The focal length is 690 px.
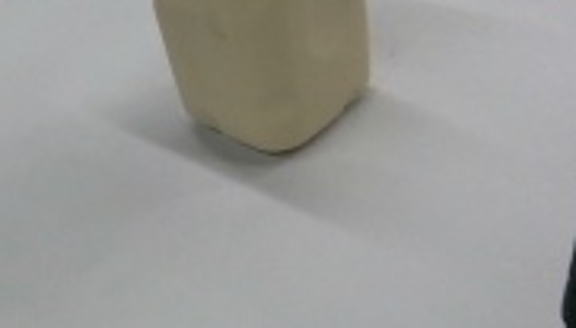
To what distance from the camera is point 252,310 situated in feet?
0.89

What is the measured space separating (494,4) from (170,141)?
0.21m

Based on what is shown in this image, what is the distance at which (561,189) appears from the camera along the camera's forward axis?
298 millimetres

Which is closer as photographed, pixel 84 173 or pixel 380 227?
pixel 380 227

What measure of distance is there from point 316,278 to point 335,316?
0.02 metres

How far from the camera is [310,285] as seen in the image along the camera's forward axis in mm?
276

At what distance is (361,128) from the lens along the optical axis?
0.35 meters

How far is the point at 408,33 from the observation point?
40.8 centimetres

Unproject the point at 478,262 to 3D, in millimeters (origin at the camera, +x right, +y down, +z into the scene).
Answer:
(72, 38, 275)

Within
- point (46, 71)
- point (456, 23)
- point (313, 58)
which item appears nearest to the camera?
point (313, 58)

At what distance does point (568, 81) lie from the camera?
0.35m

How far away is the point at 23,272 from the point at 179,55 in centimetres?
12.5

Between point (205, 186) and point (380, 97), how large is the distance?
0.10 metres

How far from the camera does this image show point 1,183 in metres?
0.35

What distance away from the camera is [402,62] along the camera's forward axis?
386mm

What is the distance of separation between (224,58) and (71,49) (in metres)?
0.20

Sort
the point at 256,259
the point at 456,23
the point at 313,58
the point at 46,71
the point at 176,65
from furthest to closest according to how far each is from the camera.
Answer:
the point at 46,71 > the point at 456,23 > the point at 176,65 > the point at 313,58 > the point at 256,259

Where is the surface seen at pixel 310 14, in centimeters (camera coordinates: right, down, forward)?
(0.9, -6.4, 29.9)

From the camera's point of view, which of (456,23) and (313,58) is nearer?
(313,58)

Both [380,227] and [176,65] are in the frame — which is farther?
[176,65]

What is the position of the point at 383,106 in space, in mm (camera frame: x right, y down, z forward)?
(47, -29, 359)

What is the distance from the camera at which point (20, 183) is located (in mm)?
351

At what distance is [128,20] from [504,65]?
0.827 ft
